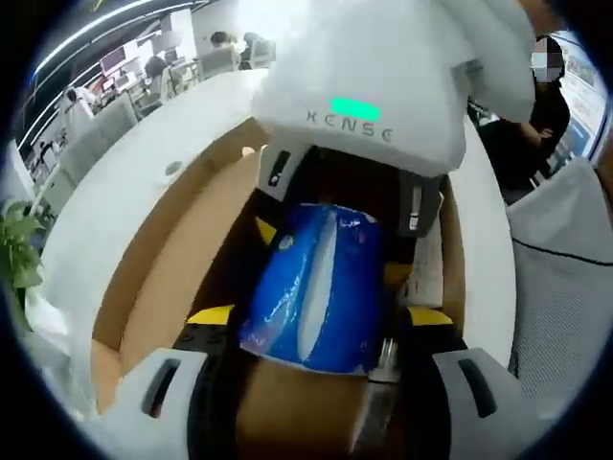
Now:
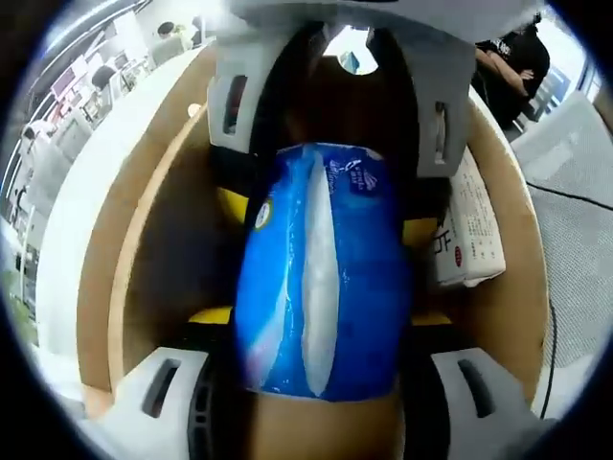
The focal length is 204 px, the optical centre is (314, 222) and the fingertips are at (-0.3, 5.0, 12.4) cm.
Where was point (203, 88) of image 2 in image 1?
[258, 137]
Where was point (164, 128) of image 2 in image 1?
[217, 156]
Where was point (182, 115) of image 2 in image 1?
[236, 151]
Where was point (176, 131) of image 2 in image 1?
[228, 162]
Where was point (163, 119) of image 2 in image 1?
[218, 149]
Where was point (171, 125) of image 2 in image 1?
[225, 156]
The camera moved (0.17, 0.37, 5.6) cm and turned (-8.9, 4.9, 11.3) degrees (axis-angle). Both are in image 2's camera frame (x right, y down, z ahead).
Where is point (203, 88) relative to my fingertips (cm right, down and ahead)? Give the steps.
Match in image 1: (258, 137)
Lens distortion: too large to triangulate
Depth by eye ≈ 13.0 cm
Right of the camera ≈ -9.8 cm
Down from the camera ≈ -11.8 cm
Offset = (right, down, depth) − fingertips = (-9.8, -11.8, 13.0) − (-0.3, 5.0, 12.4) = (-9.5, -16.8, 0.6) cm
Between the fingers? no
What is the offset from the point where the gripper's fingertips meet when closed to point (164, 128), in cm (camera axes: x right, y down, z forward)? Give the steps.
Match in image 1: (217, 156)
Lens distortion: too large to triangulate
Depth by eye ≈ 16.5 cm
Right of the camera ≈ -17.1 cm
Down from the camera ≈ -10.7 cm
Offset = (right, down, depth) − fingertips = (-17.1, -10.7, 16.5) − (-0.3, 5.0, 12.4) = (-16.8, -15.7, 4.1) cm
Between the fingers? no
